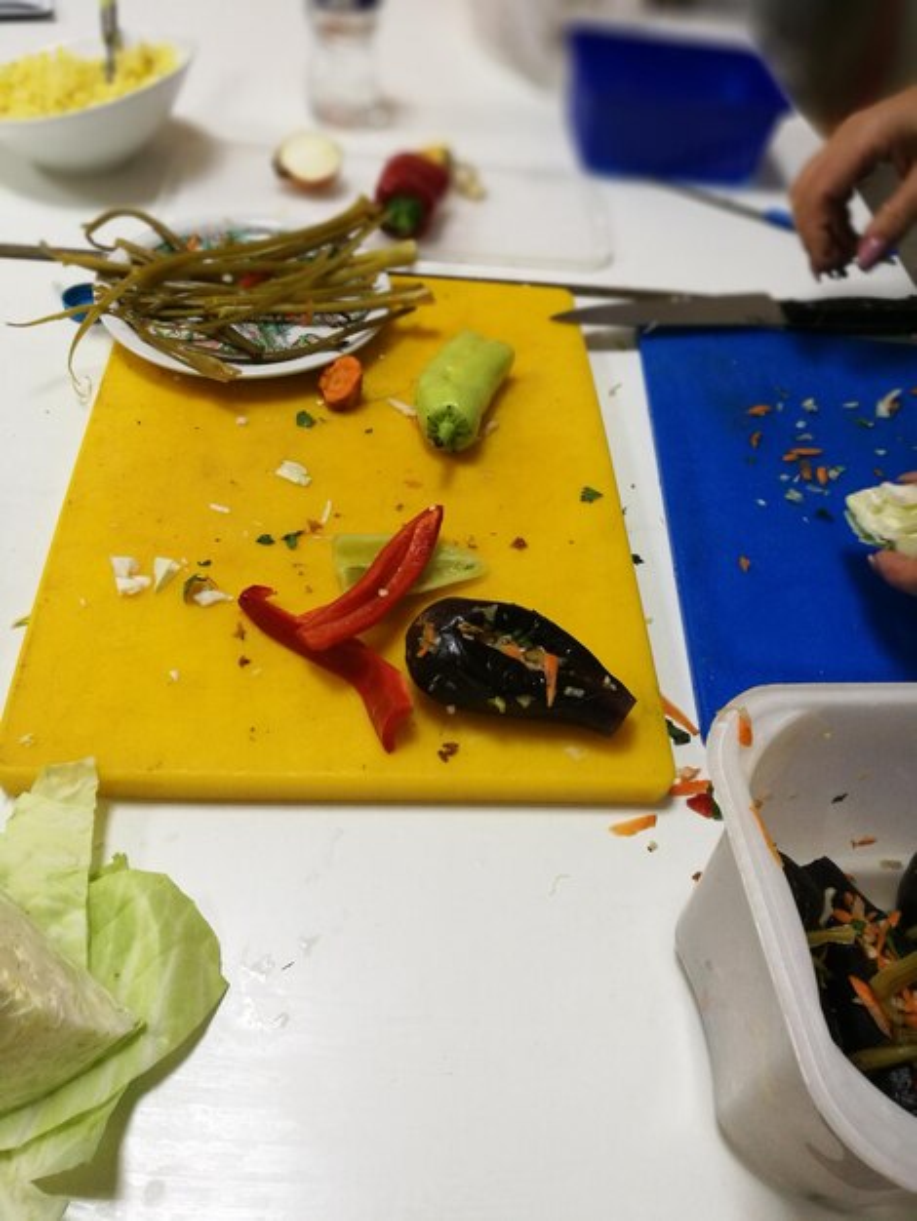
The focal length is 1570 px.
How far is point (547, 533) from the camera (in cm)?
99.8
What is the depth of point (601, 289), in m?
1.198
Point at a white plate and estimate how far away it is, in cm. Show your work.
Position in the image: (274, 328)
Opposite edges: (104, 315), (371, 338)
Apparent span = sqrt((371 - 104)**2 + (338 - 315)**2) = 268 px
Actual span ~ 18.3 cm
Distance = focal length * actual span / apparent span = 1570 * 18.3 / 268 = 107.2 cm
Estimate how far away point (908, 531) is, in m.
0.958
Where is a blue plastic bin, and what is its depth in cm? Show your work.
Position in the image: (670, 106)
Opposite edges: (568, 84), (773, 125)
Apparent span = sqrt((773 - 568)**2 + (125 - 84)**2) = 209 px
Actual span ~ 17.3 cm
Distance = focal length * actual span / apparent span = 1570 * 17.3 / 209 = 130.0 cm
